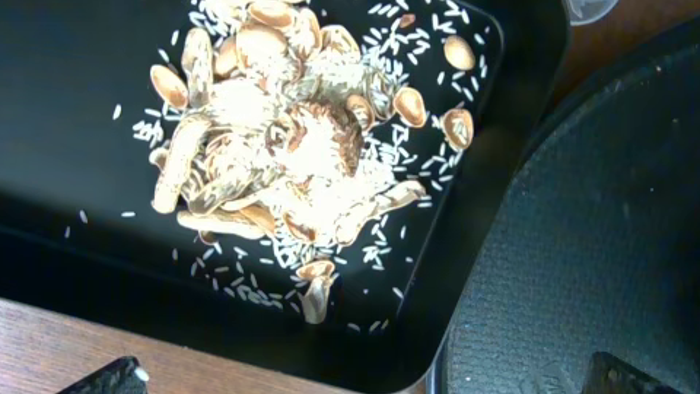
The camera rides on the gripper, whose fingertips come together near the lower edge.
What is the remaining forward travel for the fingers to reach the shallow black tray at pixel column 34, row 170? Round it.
Approximately 12 cm
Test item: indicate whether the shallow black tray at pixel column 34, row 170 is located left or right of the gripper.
Left
